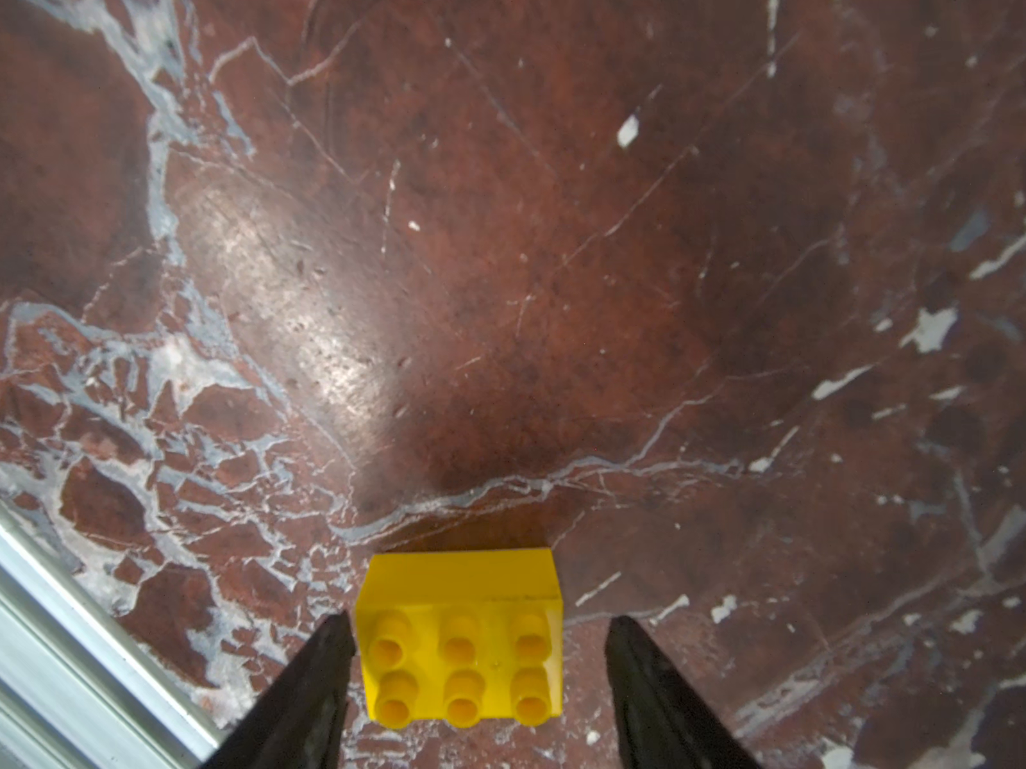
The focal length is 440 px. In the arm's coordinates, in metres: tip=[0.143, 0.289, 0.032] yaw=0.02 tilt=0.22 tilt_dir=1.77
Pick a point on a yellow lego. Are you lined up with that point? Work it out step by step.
Yellow lego: pixel (457, 618)
Where the gripper would land: (469, 617)
Error right in the image ≈ -0.003 m
Error up in the image ≈ -0.001 m
Image right, in the arm's axes = (cos(yaw), sin(yaw)) = (cos(0.02), sin(0.02)) = (1.000, 0.020)
Image up, in the arm's axes = (-sin(yaw), cos(yaw)) = (-0.020, 1.000)
Move = error right × image right + error up × image up = -0.003 × (1.000, 0.020) + (-0.001) × (-0.020, 1.000) = (-0.003, -0.001) m
Target = tip + move = (0.143, 0.289) + (-0.003, -0.001) = (0.140, 0.288) m
Length of the move = √((-0.003)² + (-0.001)²) = 0.003 m
Lined up (within 0.02 m)? 0.003 < 0.02, so yes
